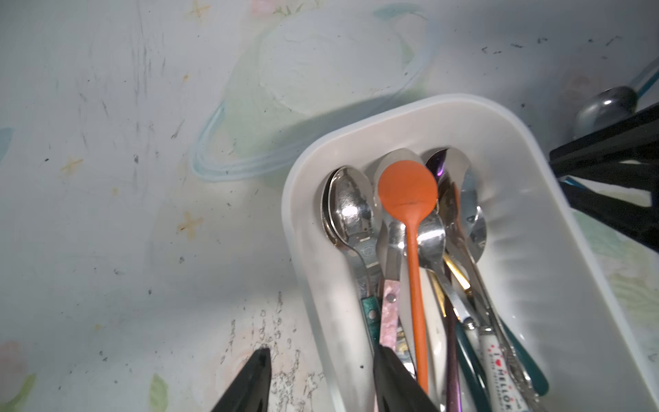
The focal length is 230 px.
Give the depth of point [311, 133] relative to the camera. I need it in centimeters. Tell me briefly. From the lens, point [311, 133] is about 22.2 cm away.
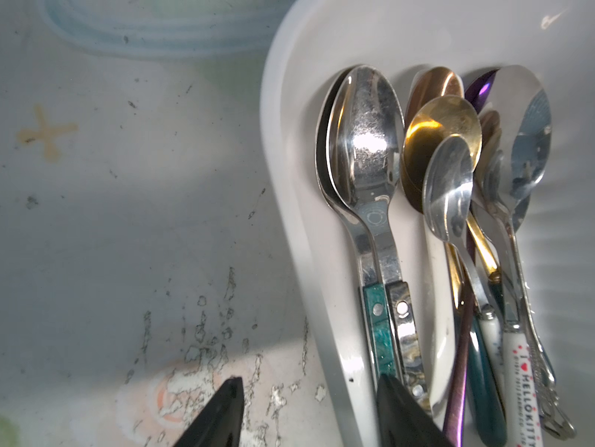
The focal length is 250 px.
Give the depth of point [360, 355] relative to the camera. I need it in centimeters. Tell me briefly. From the lens, point [360, 355] is about 13.6 cm away.
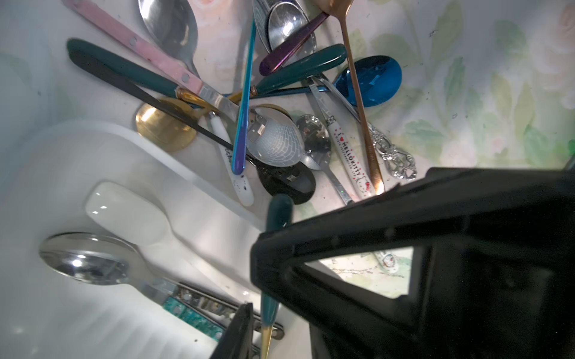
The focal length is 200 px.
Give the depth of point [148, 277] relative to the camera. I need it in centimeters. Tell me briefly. From the lens, point [148, 277] is about 18.2 cm away.
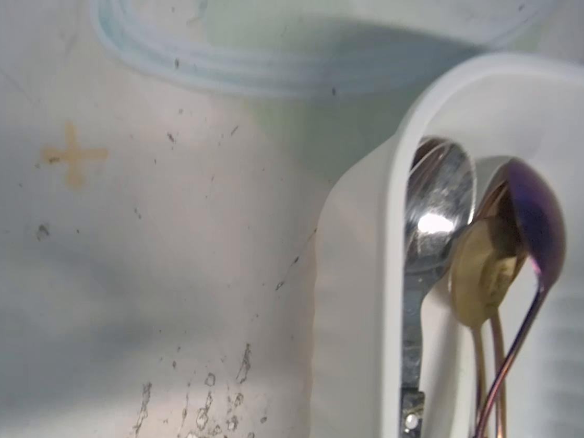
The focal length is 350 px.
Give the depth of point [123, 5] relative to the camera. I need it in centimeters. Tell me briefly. From the lens, point [123, 5] is about 14.7 cm away.
